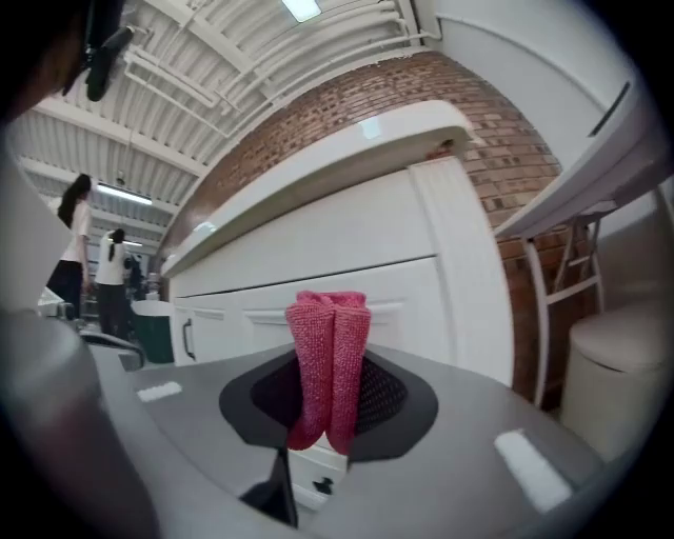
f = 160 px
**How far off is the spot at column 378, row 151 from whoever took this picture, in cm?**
12.1 cm

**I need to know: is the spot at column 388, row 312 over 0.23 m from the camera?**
no

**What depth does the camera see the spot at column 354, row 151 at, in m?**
0.124 m

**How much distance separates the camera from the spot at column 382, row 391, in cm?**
6.2 cm

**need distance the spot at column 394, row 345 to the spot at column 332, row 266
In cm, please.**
9.7 cm

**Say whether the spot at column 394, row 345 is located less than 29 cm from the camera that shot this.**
yes

